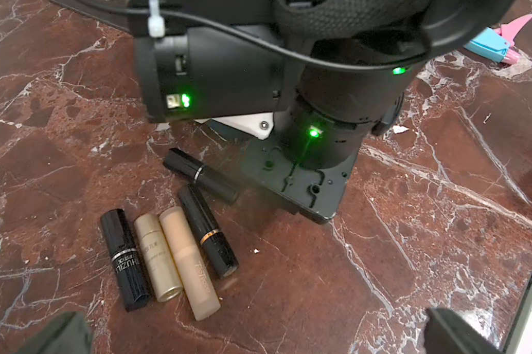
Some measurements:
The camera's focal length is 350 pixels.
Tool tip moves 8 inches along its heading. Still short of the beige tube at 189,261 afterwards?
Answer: nope
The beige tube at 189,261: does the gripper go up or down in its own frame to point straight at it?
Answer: down
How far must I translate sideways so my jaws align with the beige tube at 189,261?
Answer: 2.0 inches left
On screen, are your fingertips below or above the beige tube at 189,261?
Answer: below
